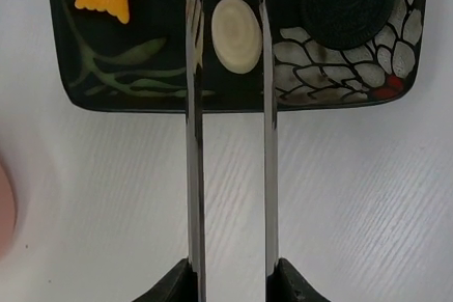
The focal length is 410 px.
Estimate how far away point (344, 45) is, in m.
0.207
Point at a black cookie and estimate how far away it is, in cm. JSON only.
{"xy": [346, 0], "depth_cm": 20.2}
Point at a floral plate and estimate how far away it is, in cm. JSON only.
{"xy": [346, 72], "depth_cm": 21.3}
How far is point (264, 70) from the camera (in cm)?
22.2
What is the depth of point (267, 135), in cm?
24.3
